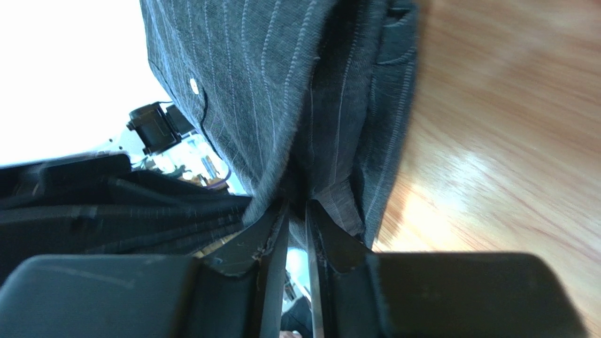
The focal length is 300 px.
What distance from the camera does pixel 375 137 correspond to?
0.434 ft

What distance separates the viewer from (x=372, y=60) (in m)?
0.106

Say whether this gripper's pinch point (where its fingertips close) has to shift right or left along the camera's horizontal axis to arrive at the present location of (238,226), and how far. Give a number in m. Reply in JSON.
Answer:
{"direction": "left", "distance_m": 0.027}

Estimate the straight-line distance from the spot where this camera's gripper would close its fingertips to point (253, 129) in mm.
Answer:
44

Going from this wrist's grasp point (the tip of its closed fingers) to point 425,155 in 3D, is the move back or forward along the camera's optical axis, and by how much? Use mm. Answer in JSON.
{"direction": "back", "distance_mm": 25}

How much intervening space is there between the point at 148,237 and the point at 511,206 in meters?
0.136

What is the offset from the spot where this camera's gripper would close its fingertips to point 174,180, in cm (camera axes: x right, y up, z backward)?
(-6.9, 1.0, -2.1)

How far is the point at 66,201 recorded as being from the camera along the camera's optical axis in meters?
0.125

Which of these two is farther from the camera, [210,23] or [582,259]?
[210,23]

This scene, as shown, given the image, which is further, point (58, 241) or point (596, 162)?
point (58, 241)

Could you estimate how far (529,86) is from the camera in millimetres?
77

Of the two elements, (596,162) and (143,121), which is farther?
(143,121)

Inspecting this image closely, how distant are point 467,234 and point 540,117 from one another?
0.065 meters

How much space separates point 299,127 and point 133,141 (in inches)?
19.03

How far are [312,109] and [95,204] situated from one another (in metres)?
0.108

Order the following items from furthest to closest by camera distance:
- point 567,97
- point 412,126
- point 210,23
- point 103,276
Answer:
point 210,23 > point 412,126 > point 567,97 > point 103,276

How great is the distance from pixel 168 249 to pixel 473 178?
12.4 centimetres

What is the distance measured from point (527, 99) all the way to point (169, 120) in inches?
22.83

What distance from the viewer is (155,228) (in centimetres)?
12.4

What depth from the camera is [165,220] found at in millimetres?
127

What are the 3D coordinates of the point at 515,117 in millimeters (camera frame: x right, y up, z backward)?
(62, 14, -85)

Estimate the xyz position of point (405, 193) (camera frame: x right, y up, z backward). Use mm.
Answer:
(55, -13, -151)

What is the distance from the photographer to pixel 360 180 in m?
0.154

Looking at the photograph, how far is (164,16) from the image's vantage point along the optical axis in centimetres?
20.4

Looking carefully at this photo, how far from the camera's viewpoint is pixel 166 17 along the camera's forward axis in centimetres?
20.0

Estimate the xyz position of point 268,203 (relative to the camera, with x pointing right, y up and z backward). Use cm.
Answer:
(-1.2, -1.5, -13.1)

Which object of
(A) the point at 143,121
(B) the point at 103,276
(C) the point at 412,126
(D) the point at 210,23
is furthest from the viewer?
(A) the point at 143,121
